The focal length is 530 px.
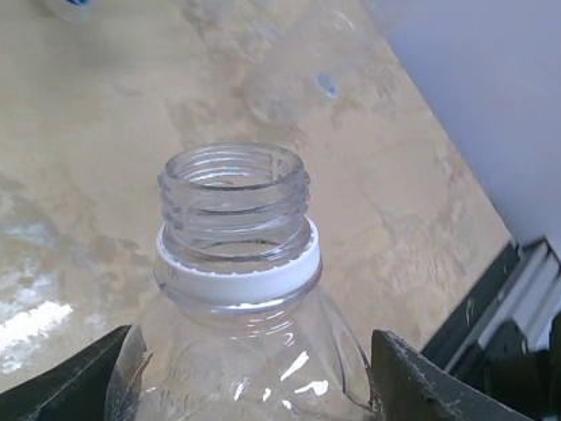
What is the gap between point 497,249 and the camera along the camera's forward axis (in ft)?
2.131

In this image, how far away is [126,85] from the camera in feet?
1.357

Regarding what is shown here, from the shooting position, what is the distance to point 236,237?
94 mm

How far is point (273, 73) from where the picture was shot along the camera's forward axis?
468mm

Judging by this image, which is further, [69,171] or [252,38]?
[252,38]

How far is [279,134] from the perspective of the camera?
1.626 feet

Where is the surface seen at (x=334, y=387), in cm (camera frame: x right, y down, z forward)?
(1.0, 3.5, 10.1)

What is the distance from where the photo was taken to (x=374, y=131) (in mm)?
596

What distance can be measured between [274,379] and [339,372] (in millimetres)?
14

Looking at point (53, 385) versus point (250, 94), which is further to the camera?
point (250, 94)

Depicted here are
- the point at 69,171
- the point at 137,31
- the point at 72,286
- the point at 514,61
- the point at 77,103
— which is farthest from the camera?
the point at 514,61

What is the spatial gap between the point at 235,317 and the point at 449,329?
1.535 ft

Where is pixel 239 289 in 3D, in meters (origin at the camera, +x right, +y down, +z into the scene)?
(-0.008, 0.014, 0.096)

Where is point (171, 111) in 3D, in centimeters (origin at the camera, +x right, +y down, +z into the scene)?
(-8.7, -7.8, 42.8)

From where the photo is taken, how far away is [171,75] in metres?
0.447

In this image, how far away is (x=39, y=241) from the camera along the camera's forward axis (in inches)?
12.54

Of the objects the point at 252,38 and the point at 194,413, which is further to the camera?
the point at 252,38

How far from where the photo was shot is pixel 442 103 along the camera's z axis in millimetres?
738

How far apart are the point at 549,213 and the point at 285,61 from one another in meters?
0.452

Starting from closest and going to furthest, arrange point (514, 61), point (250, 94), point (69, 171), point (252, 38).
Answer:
point (69, 171) < point (250, 94) < point (252, 38) < point (514, 61)

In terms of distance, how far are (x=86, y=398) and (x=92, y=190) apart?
27.6 centimetres

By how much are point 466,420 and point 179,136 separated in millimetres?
369

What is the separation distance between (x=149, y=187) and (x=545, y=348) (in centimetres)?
37.3
